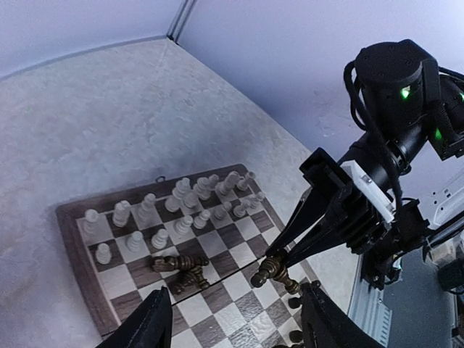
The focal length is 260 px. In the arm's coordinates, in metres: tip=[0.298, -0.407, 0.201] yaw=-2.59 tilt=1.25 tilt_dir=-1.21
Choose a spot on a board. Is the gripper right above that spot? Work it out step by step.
Board: pixel (234, 242)
Where the gripper would land: (145, 335)
Offset right in the picture ≈ 0.092 m
Offset up in the picture ≈ 0.125 m
Picture right, in the arm's axes = (cos(yaw), sin(yaw)) = (cos(-2.59), sin(-2.59)) = (-0.852, -0.524)
Picture up, in the arm's axes = (-sin(yaw), cos(yaw)) = (0.524, -0.852)
Move = offset right × picture right + offset up × picture up = 0.092 × (-0.852, -0.524) + 0.125 × (0.524, -0.852) = (-0.013, -0.155) m
Goal = tip + move = (0.298, -0.407) + (-0.013, -0.155) = (0.285, -0.562) m
Length of the move = √((-0.013)² + (-0.155)²) = 0.156 m
Lined up (within 0.02 m)? 0.156 ≥ 0.02, so no
